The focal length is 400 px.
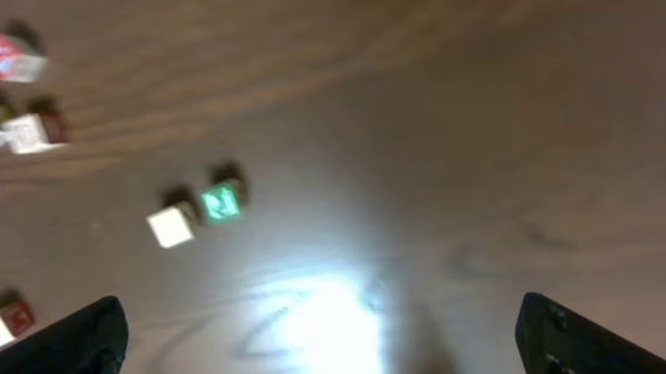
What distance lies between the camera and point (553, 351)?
0.08 metres

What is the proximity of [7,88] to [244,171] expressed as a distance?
0.24 metres

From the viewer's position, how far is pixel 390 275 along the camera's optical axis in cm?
38.5

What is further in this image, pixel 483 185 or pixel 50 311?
pixel 50 311

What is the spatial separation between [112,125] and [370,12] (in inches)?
10.19

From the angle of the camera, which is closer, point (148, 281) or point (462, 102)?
point (462, 102)

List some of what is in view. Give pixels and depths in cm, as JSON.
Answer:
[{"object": "green block", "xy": [223, 202], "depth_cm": 34.4}, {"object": "glare-lit wooden desk", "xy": [477, 112], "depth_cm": 35.6}, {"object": "red-faced cube", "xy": [9, 57], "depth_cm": 31.9}, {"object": "whitish block", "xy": [171, 225], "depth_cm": 34.7}]

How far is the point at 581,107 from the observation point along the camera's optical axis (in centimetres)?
35.5

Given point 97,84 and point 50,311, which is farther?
point 50,311

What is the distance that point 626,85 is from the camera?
13.83 inches

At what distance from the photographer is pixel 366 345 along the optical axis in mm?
399

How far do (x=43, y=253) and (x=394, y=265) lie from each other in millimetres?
354

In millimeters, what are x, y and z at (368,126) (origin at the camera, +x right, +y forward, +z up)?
(32, 360, 55)

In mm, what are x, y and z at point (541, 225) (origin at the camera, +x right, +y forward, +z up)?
(193, 375, -36)

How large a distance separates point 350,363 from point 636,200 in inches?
12.20

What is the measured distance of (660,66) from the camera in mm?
348

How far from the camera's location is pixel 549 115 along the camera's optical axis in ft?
1.17

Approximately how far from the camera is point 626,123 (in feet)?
1.17
